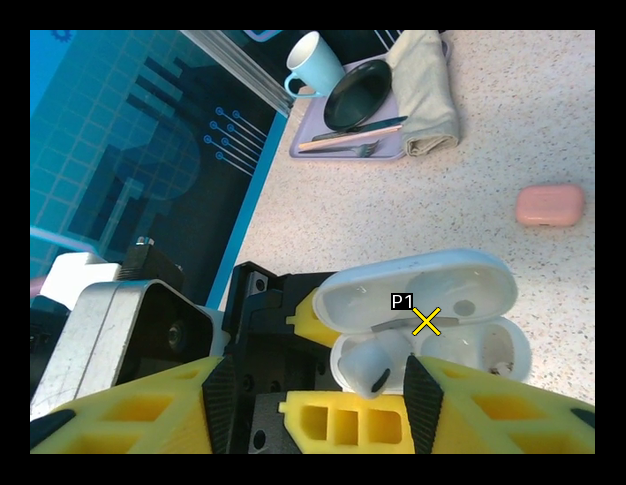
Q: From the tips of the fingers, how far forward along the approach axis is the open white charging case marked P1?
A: 0.016 m
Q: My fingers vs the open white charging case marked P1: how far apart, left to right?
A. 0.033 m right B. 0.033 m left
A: A
